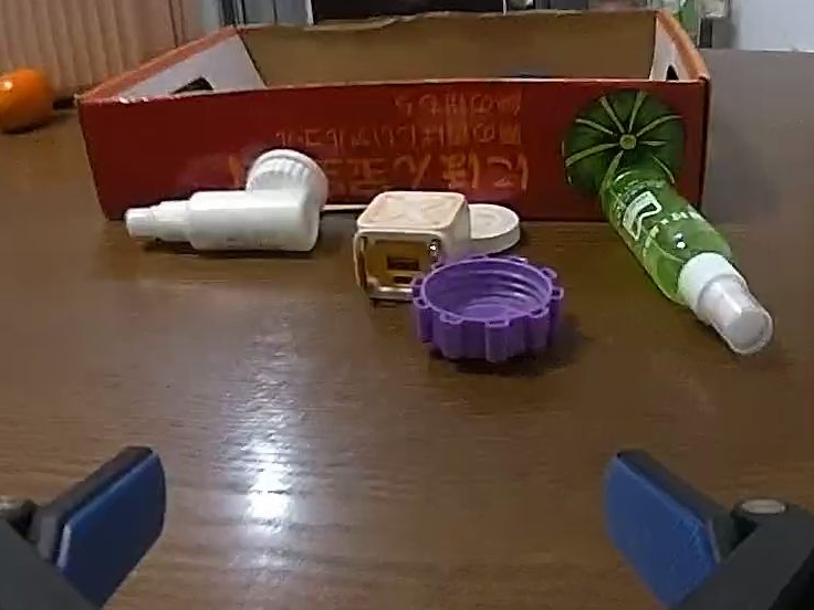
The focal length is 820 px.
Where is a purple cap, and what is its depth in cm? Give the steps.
Position in the image: (486, 308)
Endpoints: (414, 313), (562, 307)
Apparent size = √((562 - 414)² + (313 - 307)²) = 148 px
Physical size ≈ 5.2 cm
Distance = focal length · physical size / apparent size = 820 · 5.2 / 148 = 28.8 cm
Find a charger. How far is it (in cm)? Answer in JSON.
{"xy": [405, 249], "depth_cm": 32.3}
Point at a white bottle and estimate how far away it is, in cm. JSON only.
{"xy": [231, 219], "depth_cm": 37.9}
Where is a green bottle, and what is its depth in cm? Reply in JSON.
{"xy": [680, 243], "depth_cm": 29.6}
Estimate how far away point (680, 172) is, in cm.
36.6
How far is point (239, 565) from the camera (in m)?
0.21
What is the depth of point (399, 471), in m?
0.24
